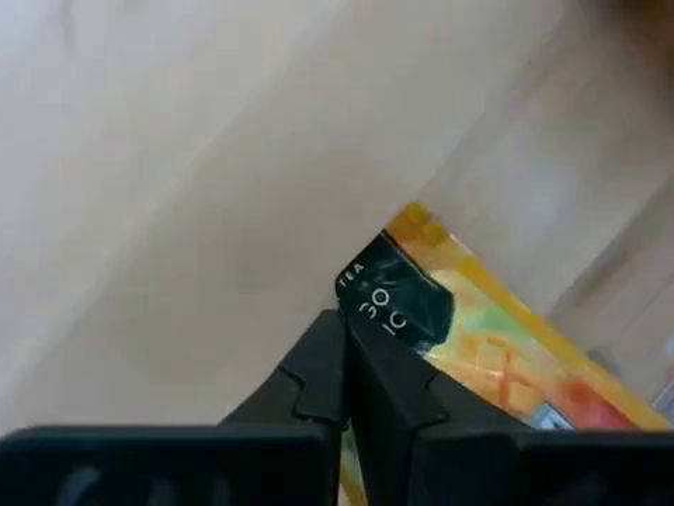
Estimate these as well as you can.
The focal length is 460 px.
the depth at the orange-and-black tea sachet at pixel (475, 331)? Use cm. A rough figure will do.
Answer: The depth is 11 cm.
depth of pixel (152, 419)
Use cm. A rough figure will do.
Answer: Around 12 cm.
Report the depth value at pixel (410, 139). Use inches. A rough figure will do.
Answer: 5 in from the camera.
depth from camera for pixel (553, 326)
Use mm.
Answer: Looks like 114 mm.
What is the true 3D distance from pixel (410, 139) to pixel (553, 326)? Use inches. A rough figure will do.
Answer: Around 2 in.
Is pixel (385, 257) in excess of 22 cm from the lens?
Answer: no
